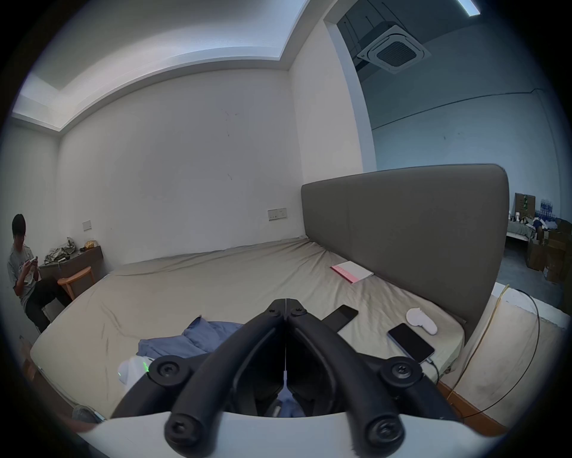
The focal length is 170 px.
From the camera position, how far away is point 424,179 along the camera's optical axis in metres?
0.442

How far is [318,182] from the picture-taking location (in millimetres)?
1212

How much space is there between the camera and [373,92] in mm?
3651

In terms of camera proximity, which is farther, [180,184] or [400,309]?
[180,184]

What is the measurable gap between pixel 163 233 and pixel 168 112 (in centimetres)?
115.9

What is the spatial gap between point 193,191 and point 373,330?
5.098 ft

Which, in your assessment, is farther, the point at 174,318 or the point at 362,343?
the point at 174,318

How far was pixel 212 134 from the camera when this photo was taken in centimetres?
127.6

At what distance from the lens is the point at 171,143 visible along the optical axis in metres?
1.178

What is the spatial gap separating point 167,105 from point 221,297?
1.769 metres

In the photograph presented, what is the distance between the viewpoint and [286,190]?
5.076 feet

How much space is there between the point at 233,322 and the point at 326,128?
4.083ft

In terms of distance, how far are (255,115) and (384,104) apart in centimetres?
461.5

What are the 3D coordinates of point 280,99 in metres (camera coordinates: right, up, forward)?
(-0.060, 1.296, 1.363)

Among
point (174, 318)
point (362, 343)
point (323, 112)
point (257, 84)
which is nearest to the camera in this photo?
point (362, 343)

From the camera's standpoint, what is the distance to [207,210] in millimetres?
1384

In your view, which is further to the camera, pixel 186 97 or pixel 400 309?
pixel 186 97

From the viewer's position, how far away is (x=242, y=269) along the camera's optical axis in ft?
3.351

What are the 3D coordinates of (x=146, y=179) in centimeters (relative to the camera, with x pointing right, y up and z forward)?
(-127.9, 45.3, 116.3)

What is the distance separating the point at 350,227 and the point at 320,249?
1.266 feet

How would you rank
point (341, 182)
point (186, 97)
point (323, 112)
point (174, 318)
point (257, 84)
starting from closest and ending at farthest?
point (174, 318) < point (341, 182) < point (323, 112) < point (186, 97) < point (257, 84)

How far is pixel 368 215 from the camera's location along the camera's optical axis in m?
0.758

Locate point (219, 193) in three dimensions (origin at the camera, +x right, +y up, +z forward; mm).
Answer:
(-588, 318, 1388)
